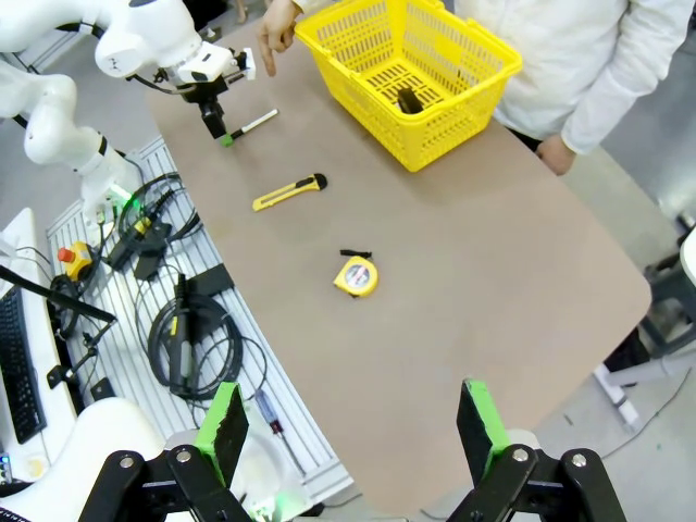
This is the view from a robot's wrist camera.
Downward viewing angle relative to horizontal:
66 degrees
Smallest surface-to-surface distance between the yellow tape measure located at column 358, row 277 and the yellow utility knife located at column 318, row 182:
13.0 cm
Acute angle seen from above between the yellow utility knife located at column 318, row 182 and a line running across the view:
18 degrees
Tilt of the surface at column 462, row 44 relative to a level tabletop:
84 degrees
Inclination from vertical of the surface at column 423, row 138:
9 degrees
